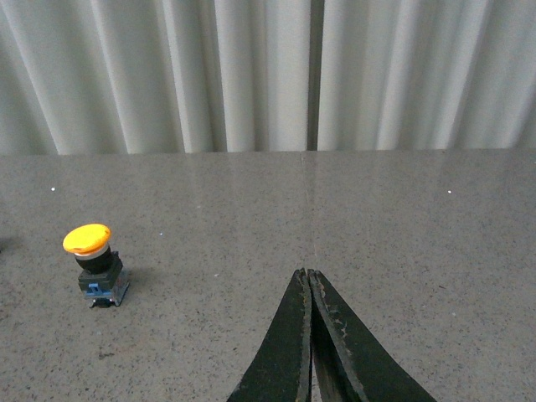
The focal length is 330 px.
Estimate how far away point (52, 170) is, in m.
0.591
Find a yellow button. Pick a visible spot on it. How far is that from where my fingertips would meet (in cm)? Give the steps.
Where the fingertips would meet: pixel (294, 279), depth ≈ 10.0 cm
Yellow button: pixel (86, 239), depth ≈ 28.7 cm
Ahead = object depth - fingertip depth = 28.7 - 10.0 = 18.7 cm
Right of the fingertips ≈ -16.6 cm
Down from the fingertips ≈ 0.7 cm
Straight-line distance = √(ahead² + right² + down²) = √(18.7² + (-16.6)² + 0.7²) = 25.0 cm
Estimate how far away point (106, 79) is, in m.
0.609
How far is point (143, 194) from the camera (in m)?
0.509
